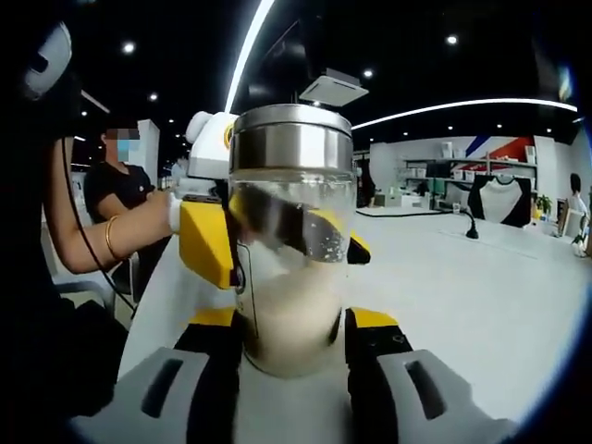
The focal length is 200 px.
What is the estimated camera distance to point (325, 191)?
7.2 cm

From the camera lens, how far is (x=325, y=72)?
90.14 inches

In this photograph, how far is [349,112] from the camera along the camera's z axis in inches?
163.57

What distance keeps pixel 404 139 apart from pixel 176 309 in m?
6.186

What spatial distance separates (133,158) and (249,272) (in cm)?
506.1

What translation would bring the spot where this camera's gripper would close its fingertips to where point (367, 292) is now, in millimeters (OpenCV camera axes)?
(59, 12, 40)

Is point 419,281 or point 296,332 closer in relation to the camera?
point 296,332

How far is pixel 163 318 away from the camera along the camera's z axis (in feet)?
0.371

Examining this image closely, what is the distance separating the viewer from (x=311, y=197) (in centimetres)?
7.0

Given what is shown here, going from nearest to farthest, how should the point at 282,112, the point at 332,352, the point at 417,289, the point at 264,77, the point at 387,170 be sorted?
1. the point at 282,112
2. the point at 332,352
3. the point at 417,289
4. the point at 264,77
5. the point at 387,170

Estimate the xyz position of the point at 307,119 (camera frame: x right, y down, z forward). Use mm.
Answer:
(6, -39, 67)

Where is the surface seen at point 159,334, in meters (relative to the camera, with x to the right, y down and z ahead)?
(-0.093, 0.079, 0.096)

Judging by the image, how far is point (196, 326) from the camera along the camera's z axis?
0.075 m

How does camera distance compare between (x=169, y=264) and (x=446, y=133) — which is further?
(x=446, y=133)

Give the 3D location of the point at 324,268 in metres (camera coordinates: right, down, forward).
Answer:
(0.012, 0.019, 0.076)

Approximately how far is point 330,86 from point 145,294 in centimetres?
336.5

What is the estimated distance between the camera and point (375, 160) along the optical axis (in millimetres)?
5129

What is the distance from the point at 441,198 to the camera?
371.0cm

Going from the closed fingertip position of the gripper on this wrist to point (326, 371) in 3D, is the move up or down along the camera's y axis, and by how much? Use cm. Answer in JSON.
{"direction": "down", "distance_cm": 2.7}

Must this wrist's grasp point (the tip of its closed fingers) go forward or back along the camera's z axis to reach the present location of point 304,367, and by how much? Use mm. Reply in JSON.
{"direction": "back", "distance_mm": 47}

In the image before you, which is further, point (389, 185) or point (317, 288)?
point (389, 185)

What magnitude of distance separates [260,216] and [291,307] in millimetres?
39

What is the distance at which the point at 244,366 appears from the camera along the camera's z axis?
0.085 meters

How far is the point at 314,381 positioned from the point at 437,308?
0.409ft

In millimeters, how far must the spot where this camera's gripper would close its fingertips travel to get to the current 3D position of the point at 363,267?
123

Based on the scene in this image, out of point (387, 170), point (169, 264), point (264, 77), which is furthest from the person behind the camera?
point (387, 170)

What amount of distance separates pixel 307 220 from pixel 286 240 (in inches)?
0.42
